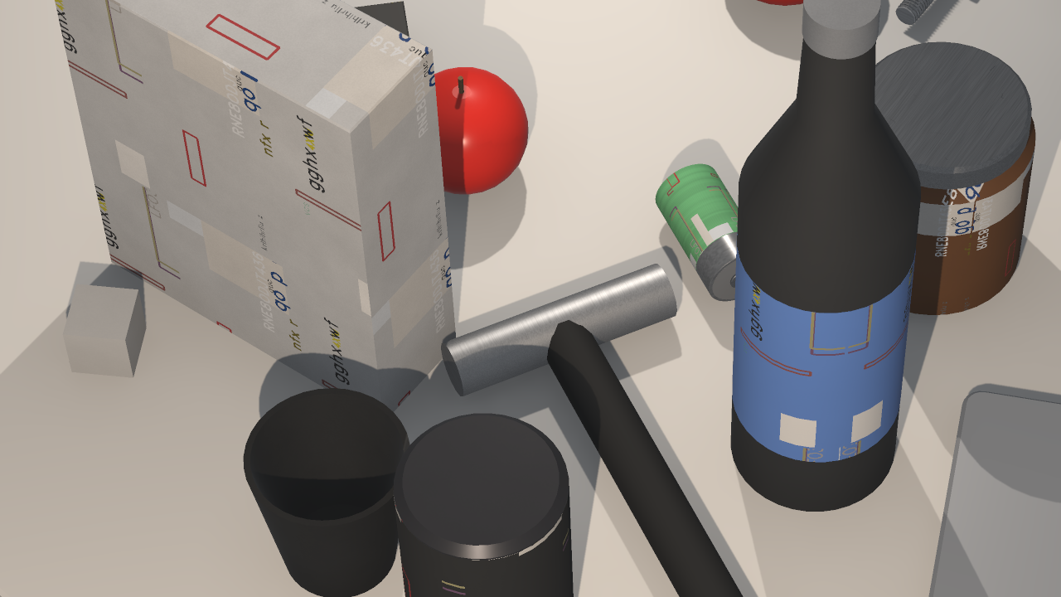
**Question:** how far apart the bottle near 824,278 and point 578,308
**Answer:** About 0.21 m.

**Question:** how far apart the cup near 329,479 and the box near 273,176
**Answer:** About 0.15 m.

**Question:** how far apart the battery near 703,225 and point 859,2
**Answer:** About 0.30 m.

